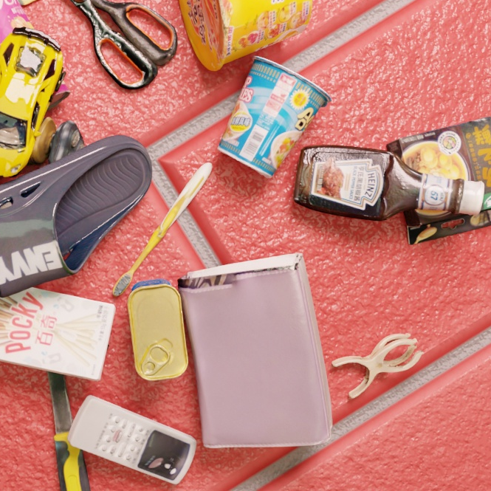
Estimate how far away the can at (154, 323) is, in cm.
75.7
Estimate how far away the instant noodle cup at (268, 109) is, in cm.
75.3
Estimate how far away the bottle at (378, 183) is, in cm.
74.9
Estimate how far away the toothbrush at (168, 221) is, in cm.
78.6
